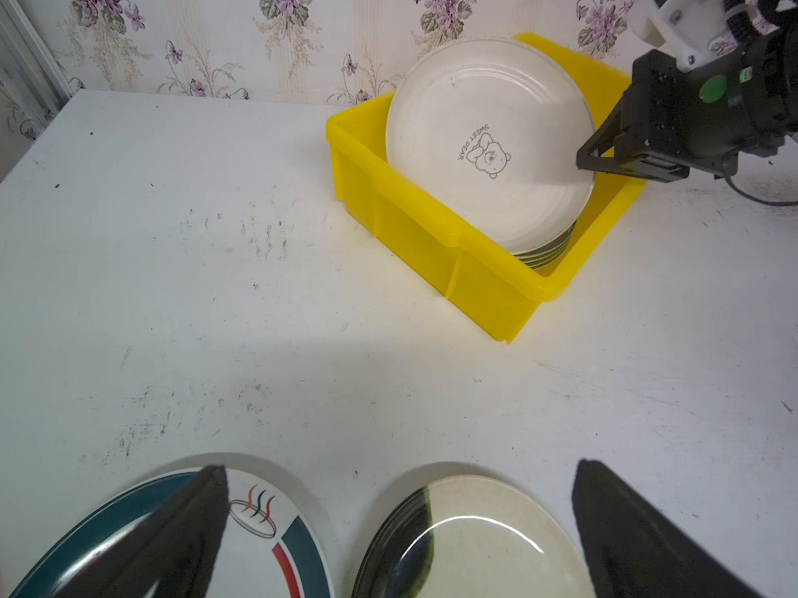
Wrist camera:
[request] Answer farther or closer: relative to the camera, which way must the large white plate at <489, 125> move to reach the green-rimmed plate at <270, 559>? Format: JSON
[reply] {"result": "closer"}
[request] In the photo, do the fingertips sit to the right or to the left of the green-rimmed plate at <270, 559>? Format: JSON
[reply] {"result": "right"}
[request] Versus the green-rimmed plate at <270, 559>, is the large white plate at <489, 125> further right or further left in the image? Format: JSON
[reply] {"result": "right"}
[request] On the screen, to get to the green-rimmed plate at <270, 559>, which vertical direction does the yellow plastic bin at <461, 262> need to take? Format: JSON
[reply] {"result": "down"}
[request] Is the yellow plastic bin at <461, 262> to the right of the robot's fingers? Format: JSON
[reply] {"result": true}
